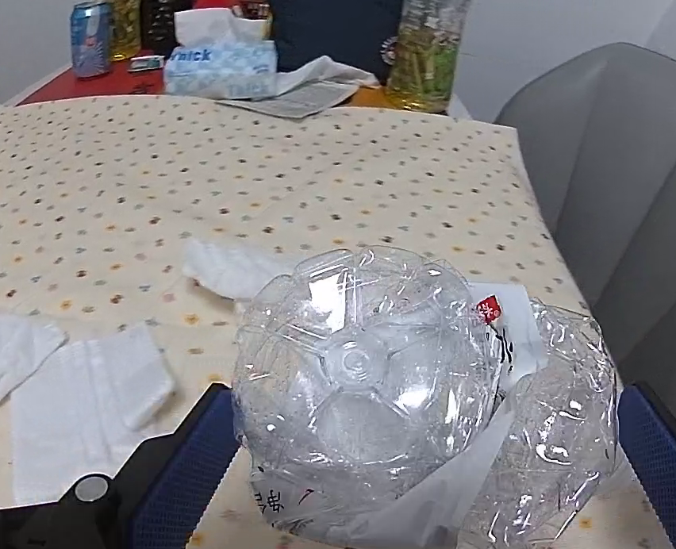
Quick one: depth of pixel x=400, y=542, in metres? 0.090
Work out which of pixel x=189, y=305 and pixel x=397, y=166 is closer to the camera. pixel x=189, y=305
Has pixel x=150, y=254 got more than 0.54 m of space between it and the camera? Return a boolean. False
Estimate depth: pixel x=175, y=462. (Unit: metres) 0.085
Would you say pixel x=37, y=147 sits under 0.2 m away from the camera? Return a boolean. False
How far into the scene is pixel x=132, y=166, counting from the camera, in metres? 0.423
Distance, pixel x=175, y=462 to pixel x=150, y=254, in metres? 0.267
